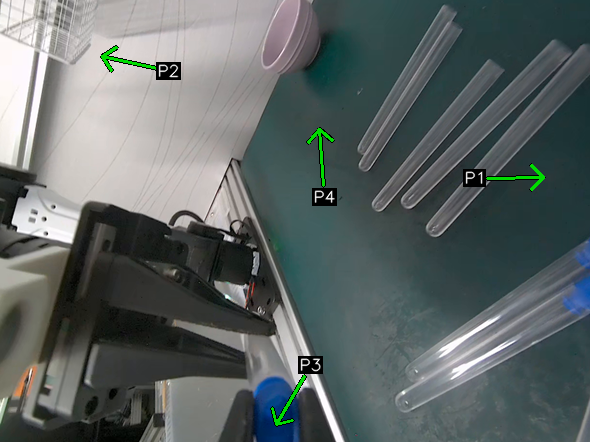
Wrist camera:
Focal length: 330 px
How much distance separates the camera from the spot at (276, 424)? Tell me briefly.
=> 8.1 centimetres, roughly.
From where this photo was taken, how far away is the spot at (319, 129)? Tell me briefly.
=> The camera is 48.6 centimetres from the spot at (319, 129).
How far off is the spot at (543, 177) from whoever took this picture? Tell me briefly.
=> 23.8 centimetres from the camera.
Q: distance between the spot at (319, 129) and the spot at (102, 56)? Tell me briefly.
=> Somewhere around 42.5 centimetres.
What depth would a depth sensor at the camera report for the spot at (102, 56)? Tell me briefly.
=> Looks like 57.0 centimetres.
